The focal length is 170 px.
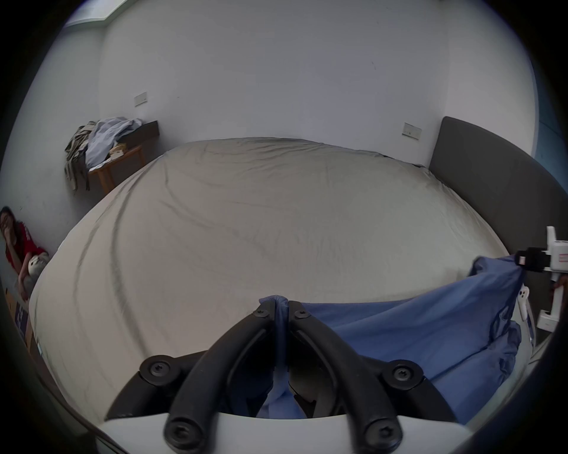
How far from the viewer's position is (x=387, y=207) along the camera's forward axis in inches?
18.43

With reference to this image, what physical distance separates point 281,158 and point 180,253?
60.7cm

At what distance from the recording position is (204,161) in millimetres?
693

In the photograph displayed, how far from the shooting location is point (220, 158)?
72.0 centimetres

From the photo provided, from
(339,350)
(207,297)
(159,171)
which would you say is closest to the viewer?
(339,350)

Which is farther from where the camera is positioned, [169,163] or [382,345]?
[169,163]

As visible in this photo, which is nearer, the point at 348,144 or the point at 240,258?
the point at 240,258

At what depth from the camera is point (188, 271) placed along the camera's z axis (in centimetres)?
26.4

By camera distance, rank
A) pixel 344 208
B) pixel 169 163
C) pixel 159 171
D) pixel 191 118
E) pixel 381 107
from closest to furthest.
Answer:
pixel 344 208
pixel 159 171
pixel 169 163
pixel 381 107
pixel 191 118

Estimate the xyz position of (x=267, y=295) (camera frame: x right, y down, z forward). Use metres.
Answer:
(-0.025, 0.103, 0.245)

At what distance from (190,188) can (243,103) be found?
2.658ft

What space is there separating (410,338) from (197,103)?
1511 mm

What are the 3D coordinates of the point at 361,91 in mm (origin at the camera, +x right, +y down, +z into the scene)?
(500, -882, 772)

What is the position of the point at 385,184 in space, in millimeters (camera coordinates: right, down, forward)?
(421, -183, 607)

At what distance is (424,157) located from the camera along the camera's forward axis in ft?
3.168

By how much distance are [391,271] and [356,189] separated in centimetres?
33.4

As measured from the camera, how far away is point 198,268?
0.886 ft

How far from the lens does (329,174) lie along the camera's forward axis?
0.617 metres

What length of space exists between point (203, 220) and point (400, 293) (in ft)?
1.460

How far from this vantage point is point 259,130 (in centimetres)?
102.1

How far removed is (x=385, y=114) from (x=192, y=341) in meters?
1.408

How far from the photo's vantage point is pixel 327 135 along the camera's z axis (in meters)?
1.007

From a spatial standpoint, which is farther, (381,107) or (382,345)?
(381,107)
